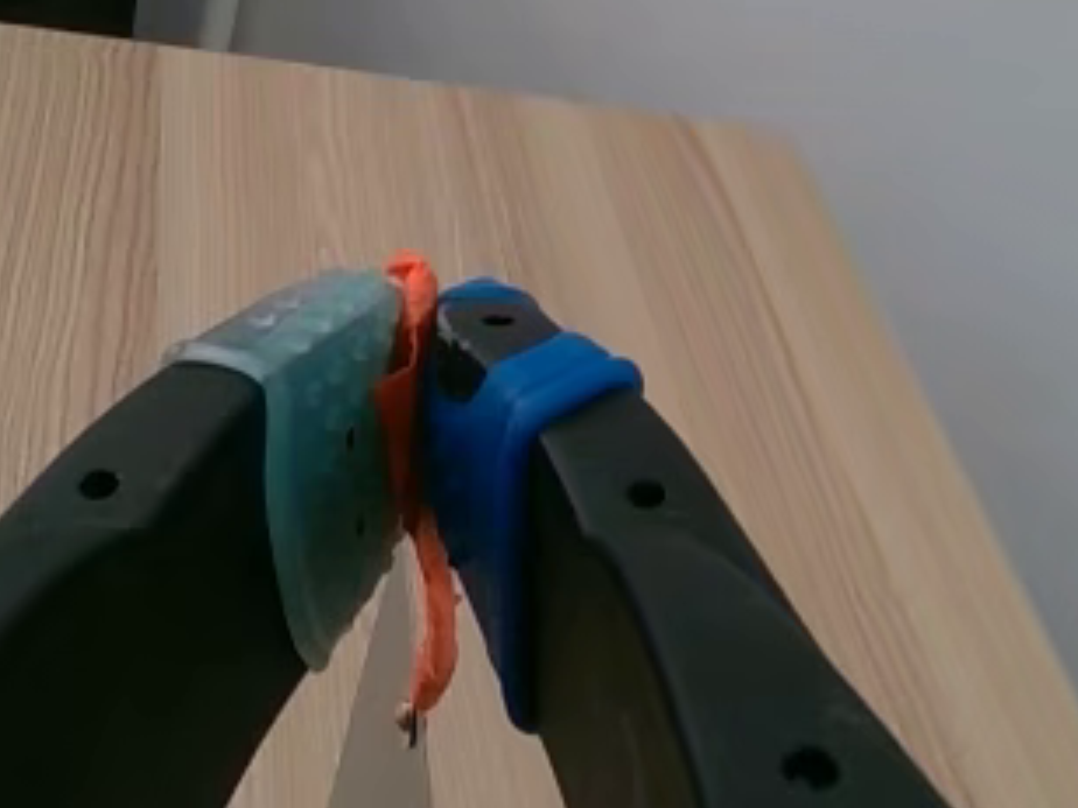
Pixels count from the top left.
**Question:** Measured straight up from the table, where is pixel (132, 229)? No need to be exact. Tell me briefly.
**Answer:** It's 0.00 metres up.

